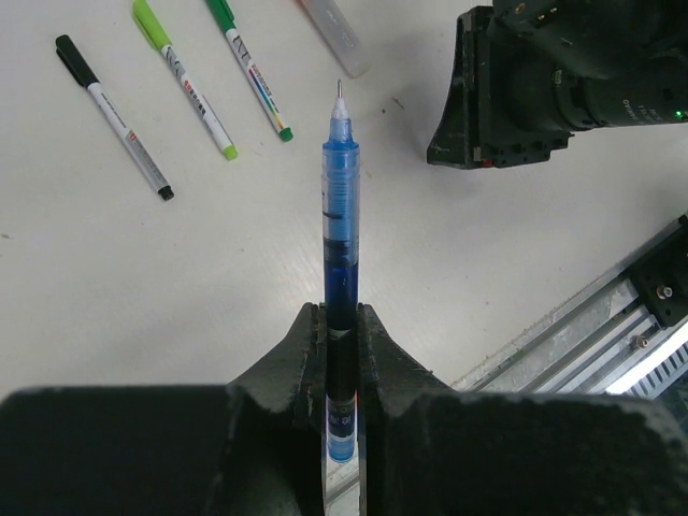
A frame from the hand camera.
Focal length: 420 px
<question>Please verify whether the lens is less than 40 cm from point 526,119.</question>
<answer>yes</answer>
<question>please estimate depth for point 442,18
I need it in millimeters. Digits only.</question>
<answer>393</answer>
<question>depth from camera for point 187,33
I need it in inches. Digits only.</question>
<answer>13.3</answer>
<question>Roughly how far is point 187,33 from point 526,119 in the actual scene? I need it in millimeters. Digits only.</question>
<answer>270</answer>
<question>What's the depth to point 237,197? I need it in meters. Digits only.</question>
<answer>0.331</answer>
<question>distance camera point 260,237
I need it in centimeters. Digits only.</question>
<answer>33.2</answer>
